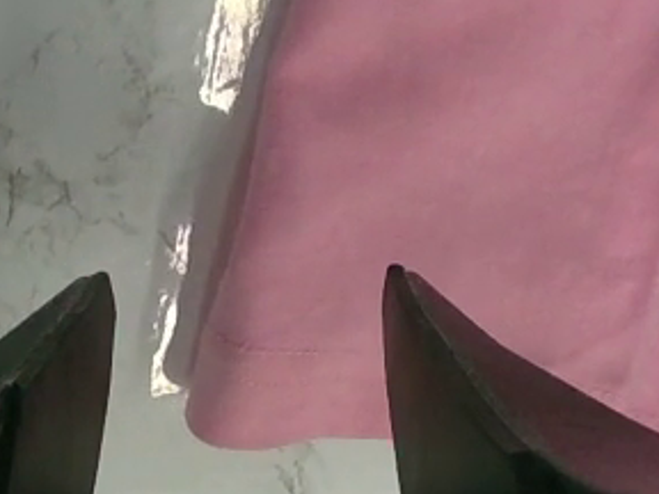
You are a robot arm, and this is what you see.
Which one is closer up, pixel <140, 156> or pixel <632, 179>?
Pixel <140, 156> is closer.

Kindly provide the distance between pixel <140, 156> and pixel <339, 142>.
I'd say 0.042 m.

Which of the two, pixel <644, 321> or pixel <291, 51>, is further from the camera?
Pixel <644, 321> is deeper.

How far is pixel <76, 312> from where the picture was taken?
About 0.121 m.

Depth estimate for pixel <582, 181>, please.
0.216 m from the camera.

